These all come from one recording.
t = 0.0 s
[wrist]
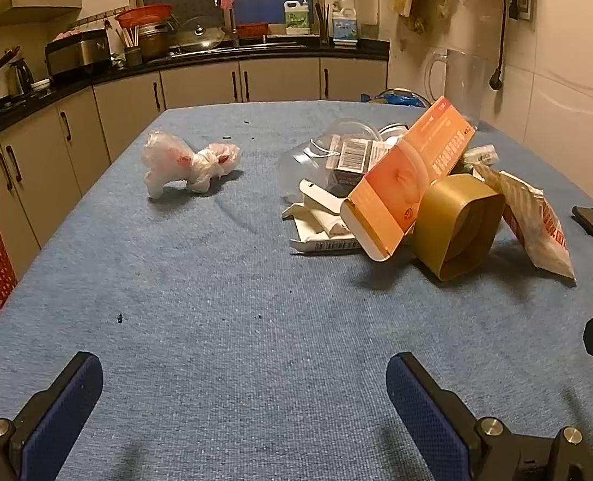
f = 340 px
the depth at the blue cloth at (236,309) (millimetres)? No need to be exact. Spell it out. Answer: One hundred eighty-seven millimetres
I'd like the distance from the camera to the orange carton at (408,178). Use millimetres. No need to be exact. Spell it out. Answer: Two hundred seventeen millimetres
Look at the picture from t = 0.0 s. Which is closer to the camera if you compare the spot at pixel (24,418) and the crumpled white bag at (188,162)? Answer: The spot at pixel (24,418)
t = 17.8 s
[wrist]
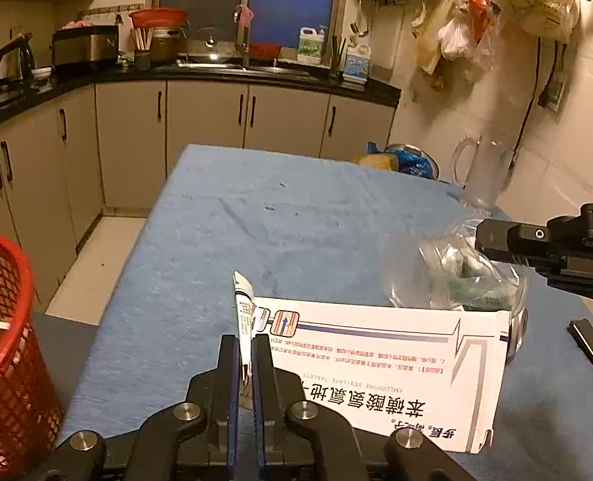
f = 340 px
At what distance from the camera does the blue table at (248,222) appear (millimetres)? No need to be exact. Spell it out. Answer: Four hundred two millimetres
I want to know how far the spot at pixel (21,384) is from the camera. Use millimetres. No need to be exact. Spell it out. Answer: One hundred sixty-four millimetres
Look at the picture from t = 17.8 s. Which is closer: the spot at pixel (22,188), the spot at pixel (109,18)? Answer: The spot at pixel (22,188)
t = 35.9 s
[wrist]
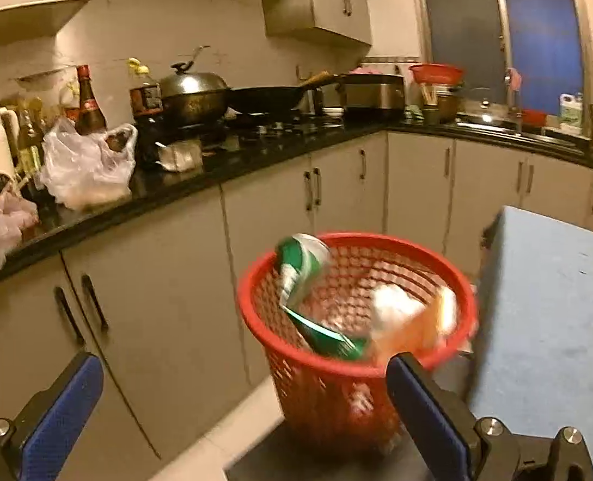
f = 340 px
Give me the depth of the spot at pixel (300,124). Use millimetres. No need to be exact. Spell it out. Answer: One thousand three hundred fifty-eight millimetres
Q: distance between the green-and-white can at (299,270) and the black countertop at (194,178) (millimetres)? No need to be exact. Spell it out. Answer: Four hundred sixty-nine millimetres
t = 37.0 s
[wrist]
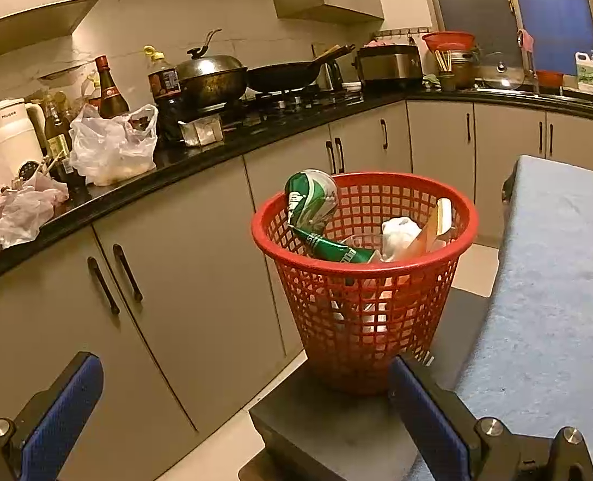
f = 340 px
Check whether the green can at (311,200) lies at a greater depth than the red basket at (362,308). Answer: Yes
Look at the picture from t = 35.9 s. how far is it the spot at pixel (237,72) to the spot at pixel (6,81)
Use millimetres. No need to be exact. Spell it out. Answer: One thousand twelve millimetres
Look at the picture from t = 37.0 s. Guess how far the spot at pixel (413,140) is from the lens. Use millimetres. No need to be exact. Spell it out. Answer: One thousand six hundred millimetres
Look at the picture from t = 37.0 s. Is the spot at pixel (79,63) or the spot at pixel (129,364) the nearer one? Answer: The spot at pixel (129,364)
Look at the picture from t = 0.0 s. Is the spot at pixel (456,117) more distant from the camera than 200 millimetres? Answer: Yes
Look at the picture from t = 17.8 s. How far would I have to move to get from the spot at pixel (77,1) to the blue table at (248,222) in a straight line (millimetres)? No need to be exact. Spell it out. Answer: Two thousand ninety-six millimetres
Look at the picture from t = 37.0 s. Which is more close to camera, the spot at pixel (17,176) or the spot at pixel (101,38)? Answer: The spot at pixel (17,176)
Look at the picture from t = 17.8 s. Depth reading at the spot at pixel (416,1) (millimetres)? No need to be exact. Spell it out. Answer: One thousand one hundred sixty-six millimetres
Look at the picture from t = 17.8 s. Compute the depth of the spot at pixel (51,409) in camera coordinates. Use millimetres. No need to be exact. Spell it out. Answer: Two hundred twenty-four millimetres
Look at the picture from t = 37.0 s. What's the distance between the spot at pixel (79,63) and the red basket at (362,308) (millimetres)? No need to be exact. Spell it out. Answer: One thousand one hundred thirty-three millimetres
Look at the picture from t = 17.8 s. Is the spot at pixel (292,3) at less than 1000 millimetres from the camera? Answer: No
